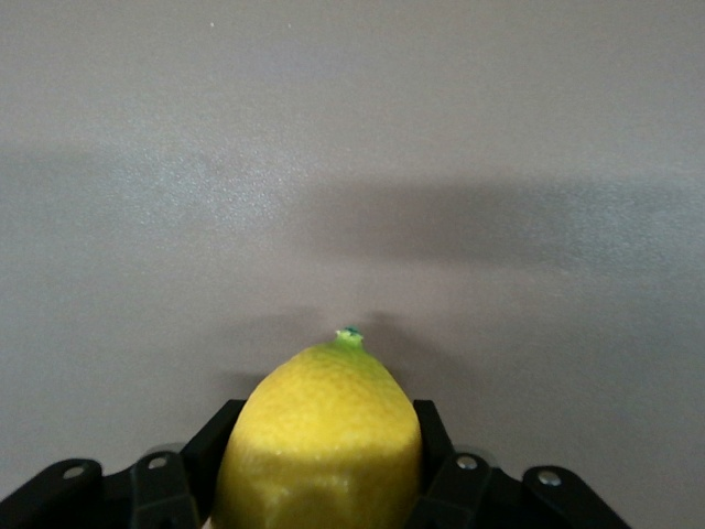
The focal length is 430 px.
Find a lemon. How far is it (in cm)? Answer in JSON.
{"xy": [324, 449], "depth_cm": 11.4}
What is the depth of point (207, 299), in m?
0.17
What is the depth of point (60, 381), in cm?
17.8
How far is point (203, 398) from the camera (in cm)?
17.5
